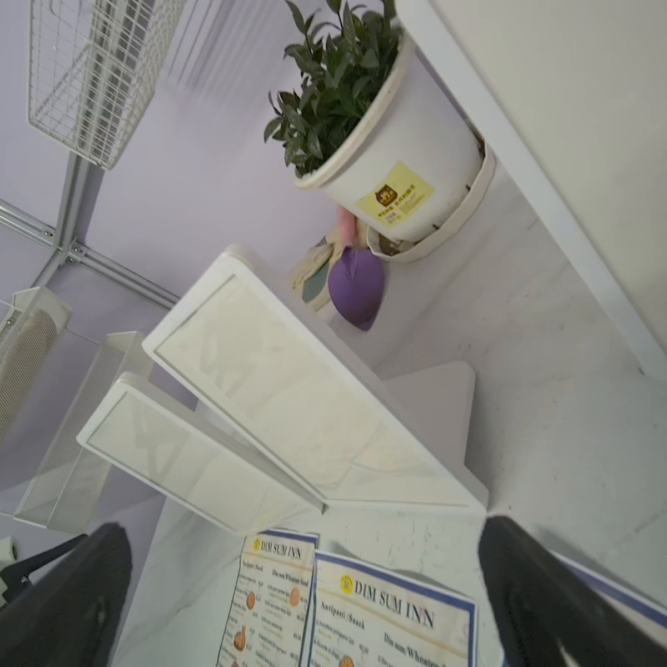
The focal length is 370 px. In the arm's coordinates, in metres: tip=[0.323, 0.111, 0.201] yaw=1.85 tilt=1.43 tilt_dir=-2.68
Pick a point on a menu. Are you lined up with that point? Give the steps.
Menu: pixel (391, 621)
Spot straight below the gripper: (626, 659)
Gap right in the picture ≈ -0.130 m
Gap up in the picture ≈ 0.037 m
Picture right, in the arm's axes = (cos(yaw), sin(yaw)) = (cos(1.85), sin(1.85)) = (-0.276, 0.961)
Picture up, in the arm's axes = (-sin(yaw), cos(yaw)) = (-0.961, -0.276)
Move = gap right × picture right + gap up × picture up = -0.130 × (-0.276, 0.961) + 0.037 × (-0.961, -0.276) = (0.000, -0.135) m
Target = tip + move = (0.323, 0.111) + (0.000, -0.135) = (0.323, -0.024) m
Length of the move = √(0.000² + (-0.135)²) = 0.135 m
Lined up (within 0.02 m)? 0.135 ≥ 0.02, so no
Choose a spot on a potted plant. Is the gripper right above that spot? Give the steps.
Potted plant: pixel (379, 142)
Spot straight below the gripper: (626, 659)
Gap right in the picture ≈ 0.045 m (as if seen from straight overhead; perspective puts the point's pixel left of the landing spot)
Gap up in the picture ≈ 0.303 m
Picture right, in the arm's axes = (cos(yaw), sin(yaw)) = (cos(1.85), sin(1.85)) = (-0.276, 0.961)
Picture up, in the arm's axes = (-sin(yaw), cos(yaw)) = (-0.961, -0.276)
Move = gap right × picture right + gap up × picture up = 0.045 × (-0.276, 0.961) + 0.303 × (-0.961, -0.276) = (-0.304, -0.040) m
Target = tip + move = (0.323, 0.111) + (-0.304, -0.040) = (0.019, 0.071) m
Length of the move = √((-0.304)² + (-0.040)²) = 0.307 m
Lined up (within 0.02 m)? 0.307 ≥ 0.02, so no
